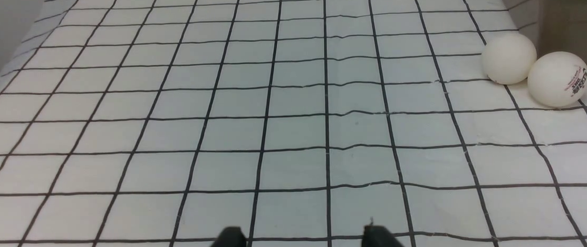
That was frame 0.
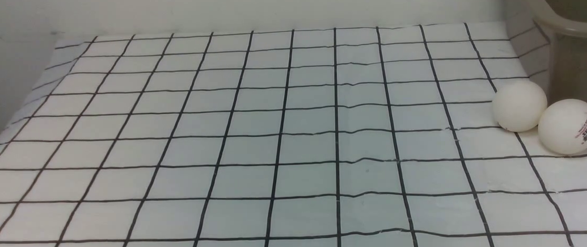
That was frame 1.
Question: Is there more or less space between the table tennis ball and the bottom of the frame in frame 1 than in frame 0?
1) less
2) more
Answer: 1

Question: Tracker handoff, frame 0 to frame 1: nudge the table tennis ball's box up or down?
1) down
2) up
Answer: 1

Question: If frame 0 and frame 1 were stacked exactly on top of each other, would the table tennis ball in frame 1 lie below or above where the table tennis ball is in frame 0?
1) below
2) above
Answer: 1

